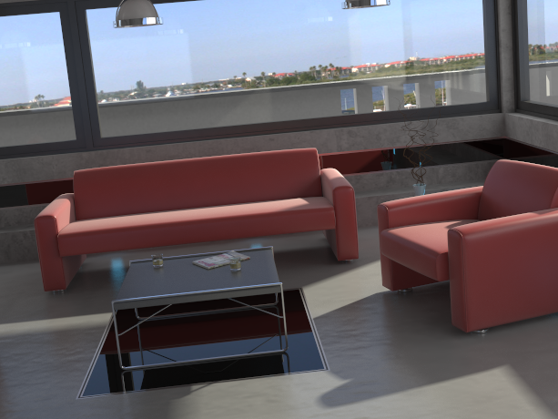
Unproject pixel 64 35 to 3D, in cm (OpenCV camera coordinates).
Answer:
(-209, -169, 787)

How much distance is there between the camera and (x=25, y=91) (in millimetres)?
8006

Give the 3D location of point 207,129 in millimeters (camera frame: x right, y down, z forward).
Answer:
(-725, -805, 8147)

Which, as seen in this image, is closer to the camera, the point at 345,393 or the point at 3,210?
the point at 345,393

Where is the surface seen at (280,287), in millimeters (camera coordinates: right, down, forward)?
(11, 464, 4833)

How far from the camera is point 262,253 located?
18.5 ft

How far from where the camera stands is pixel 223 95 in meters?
8.14

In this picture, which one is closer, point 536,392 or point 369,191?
point 536,392

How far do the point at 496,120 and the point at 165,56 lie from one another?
11.2ft

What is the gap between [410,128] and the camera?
26.9 feet

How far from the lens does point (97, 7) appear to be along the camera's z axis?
784cm

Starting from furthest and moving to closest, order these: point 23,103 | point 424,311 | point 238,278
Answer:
point 23,103 → point 424,311 → point 238,278

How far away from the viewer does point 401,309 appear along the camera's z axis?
18.1 ft

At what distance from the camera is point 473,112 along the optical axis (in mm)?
8271

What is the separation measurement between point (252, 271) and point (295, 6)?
3.73m

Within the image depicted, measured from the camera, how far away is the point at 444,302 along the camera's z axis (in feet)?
18.2

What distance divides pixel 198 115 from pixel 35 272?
2211mm

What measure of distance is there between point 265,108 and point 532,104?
2.63 m

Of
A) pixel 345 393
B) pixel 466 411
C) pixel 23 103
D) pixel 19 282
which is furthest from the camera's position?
pixel 23 103

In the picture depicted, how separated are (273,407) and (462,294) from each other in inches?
54.9

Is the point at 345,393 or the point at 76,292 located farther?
the point at 76,292

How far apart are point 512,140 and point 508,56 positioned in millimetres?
855

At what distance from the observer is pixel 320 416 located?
4045 mm
